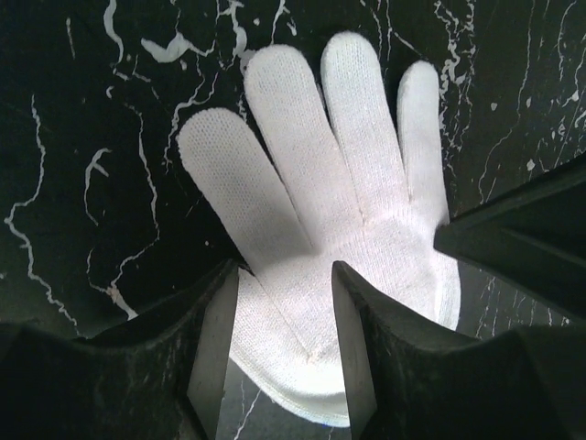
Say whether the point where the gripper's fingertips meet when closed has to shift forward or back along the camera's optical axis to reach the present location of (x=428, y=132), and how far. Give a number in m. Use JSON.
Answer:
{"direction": "forward", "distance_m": 0.020}

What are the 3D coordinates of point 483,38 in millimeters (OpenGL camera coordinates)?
(98, 91, -175)

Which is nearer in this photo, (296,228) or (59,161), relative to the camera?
(59,161)

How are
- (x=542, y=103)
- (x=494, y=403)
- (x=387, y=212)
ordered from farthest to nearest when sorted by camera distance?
1. (x=542, y=103)
2. (x=387, y=212)
3. (x=494, y=403)

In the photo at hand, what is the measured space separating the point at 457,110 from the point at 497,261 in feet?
0.252

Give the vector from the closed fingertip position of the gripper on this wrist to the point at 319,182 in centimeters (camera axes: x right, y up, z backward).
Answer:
(1.5, 3.6, -0.4)

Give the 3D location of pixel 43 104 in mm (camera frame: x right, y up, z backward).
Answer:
(-79, 39, -116)

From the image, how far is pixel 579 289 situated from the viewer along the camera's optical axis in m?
0.144

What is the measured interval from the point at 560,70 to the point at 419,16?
0.341 ft

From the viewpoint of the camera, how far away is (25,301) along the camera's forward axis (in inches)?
5.01

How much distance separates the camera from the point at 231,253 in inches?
5.99

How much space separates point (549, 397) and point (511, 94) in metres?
0.206

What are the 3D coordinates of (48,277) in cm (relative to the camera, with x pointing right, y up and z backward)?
(-8.6, -1.9, -12.8)

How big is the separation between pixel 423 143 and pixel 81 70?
0.143 metres

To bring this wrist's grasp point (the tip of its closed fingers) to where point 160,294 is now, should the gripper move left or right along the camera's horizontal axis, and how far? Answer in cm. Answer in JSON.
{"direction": "left", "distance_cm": 5.0}

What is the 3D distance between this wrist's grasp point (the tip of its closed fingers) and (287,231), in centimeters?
1.6

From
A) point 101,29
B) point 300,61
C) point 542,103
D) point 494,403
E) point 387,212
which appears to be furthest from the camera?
point 542,103

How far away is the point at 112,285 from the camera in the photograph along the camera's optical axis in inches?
5.40

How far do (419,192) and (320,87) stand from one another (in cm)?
7.0

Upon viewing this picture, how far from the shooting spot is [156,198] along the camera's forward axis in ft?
0.446

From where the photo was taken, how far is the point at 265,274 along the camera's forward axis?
15.5cm

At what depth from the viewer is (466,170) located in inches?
7.52

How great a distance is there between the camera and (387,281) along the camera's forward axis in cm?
17.6

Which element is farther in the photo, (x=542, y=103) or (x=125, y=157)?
(x=542, y=103)

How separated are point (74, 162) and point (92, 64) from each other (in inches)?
1.32

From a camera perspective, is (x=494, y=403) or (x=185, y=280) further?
(x=185, y=280)

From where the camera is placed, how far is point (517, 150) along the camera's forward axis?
0.203 meters
